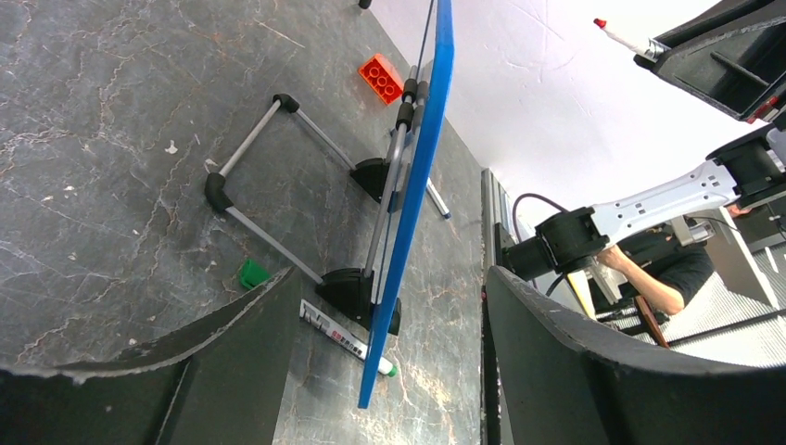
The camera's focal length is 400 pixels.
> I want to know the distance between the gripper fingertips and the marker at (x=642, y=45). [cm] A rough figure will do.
21 cm.
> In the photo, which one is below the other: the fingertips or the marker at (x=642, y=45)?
The fingertips.
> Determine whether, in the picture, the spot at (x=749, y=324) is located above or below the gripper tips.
Below.
